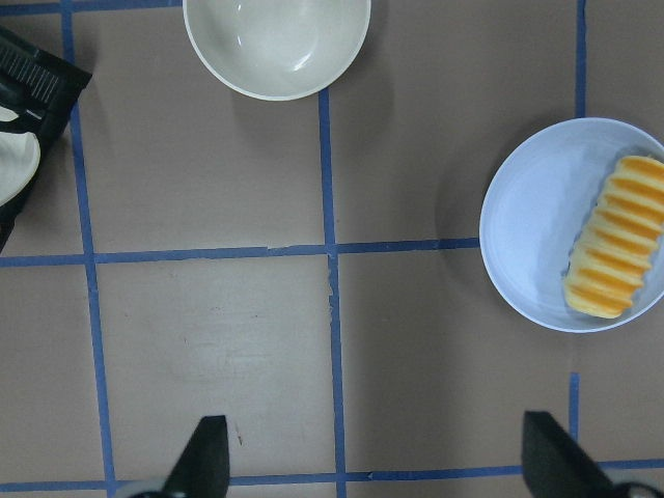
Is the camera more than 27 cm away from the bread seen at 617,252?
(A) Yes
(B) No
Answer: A
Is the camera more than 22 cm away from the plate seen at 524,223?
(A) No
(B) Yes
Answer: B
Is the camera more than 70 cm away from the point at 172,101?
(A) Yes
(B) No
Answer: B
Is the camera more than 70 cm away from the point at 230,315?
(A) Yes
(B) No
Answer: B
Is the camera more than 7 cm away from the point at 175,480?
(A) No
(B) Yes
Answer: B
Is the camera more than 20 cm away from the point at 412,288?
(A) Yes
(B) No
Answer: A
